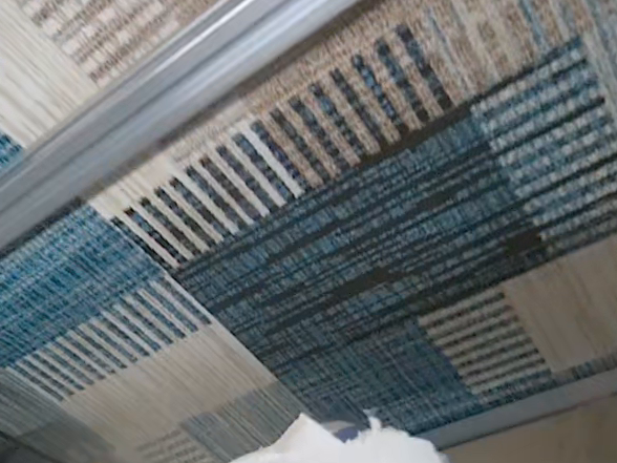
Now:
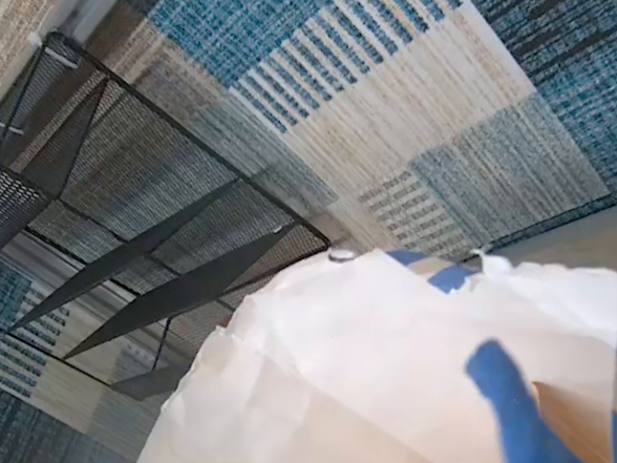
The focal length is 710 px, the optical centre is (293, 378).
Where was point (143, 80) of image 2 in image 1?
out of view
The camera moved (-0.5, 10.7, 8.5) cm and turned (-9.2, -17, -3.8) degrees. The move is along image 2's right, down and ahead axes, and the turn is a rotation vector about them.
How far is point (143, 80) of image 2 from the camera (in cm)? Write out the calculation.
Match in image 1: out of view, so can't triangulate
Depth ≈ 64.2 cm
